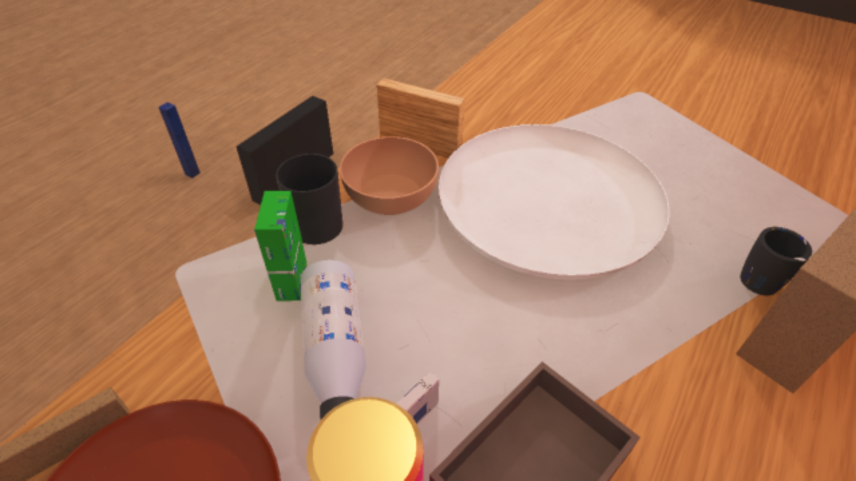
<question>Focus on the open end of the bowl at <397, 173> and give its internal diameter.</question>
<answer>0.106m</answer>
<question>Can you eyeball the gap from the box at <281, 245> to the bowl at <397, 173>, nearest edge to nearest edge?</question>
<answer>0.080m</answer>
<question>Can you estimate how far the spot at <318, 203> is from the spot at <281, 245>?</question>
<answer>0.082m</answer>
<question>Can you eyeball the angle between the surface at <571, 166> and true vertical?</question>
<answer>90 deg</answer>
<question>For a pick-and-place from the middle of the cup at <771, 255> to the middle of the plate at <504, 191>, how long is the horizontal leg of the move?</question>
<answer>0.227m</answer>
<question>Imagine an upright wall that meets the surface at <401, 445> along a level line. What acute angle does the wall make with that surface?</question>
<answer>90 deg</answer>
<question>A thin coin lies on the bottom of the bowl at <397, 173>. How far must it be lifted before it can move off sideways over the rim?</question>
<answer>0.041m</answer>
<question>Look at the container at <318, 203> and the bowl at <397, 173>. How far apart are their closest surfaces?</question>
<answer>0.010m</answer>
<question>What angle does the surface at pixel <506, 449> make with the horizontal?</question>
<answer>0 deg</answer>
